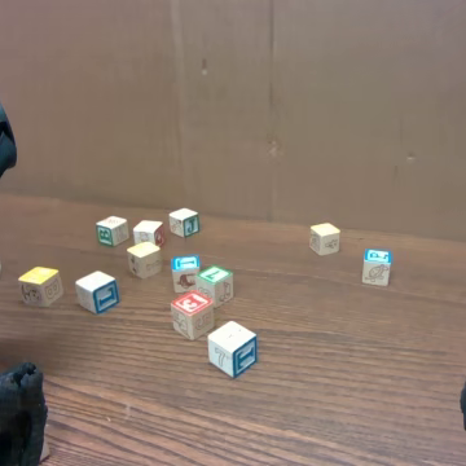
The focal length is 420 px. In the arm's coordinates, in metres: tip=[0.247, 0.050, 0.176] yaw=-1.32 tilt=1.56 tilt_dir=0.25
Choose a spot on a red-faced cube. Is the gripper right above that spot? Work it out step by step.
Red-faced cube: pixel (193, 308)
Where the gripper would land: below the image
Gap right in the image ~ -0.068 m
Gap up in the image ~ 0.256 m
Image right, in the arm's axes = (cos(yaw), sin(yaw)) = (cos(-1.32), sin(-1.32)) = (0.248, -0.969)
Image up, in the arm's axes = (-sin(yaw), cos(yaw)) = (0.969, 0.248)
Move = gap right * image right + gap up * image up = -0.068 * (0.248, -0.969) + 0.256 * (0.969, 0.248) = (0.231, 0.129) m
Goal = tip + move = (0.247, 0.050) + (0.231, 0.129) = (0.478, 0.179) m
Distance to move = sqrt(0.231**2 + 0.129**2) = 0.265 m
Lined up (within 0.02 m)? 0.265 >= 0.02, so no
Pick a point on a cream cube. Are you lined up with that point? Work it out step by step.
Cream cube: pixel (233, 342)
Where the gripper would land: below the image
Gap right in the image ~ -0.026 m
Gap up in the image ~ 0.207 m
Image right, in the arm's axes = (cos(yaw), sin(yaw)) = (cos(-1.32), sin(-1.32)) = (0.248, -0.969)
Image up, in the arm's axes = (-sin(yaw), cos(yaw)) = (0.969, 0.248)
Move = gap right * image right + gap up * image up = -0.026 * (0.248, -0.969) + 0.207 * (0.969, 0.248) = (0.194, 0.077) m
Goal = tip + move = (0.247, 0.050) + (0.194, 0.077) = (0.441, 0.127) m
Distance to move = sqrt(0.194**2 + 0.077**2) = 0.209 m
Lined up (within 0.02 m)? 0.209 >= 0.02, so no
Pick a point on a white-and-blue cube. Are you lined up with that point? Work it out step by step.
White-and-blue cube: pixel (99, 291)
Where the gripper would land: below the image
Gap right in the image ~ -0.172 m
Gap up in the image ~ 0.292 m
Image right, in the arm's axes = (cos(yaw), sin(yaw)) = (cos(-1.32), sin(-1.32)) = (0.248, -0.969)
Image up, in the arm's axes = (-sin(yaw), cos(yaw)) = (0.969, 0.248)
Move = gap right * image right + gap up * image up = -0.172 * (0.248, -0.969) + 0.292 * (0.969, 0.248) = (0.240, 0.239) m
Goal = tip + move = (0.247, 0.050) + (0.240, 0.239) = (0.487, 0.289) m
Distance to move = sqrt(0.240**2 + 0.239**2) = 0.339 m
Lined up (within 0.02 m)? 0.339 >= 0.02, so no
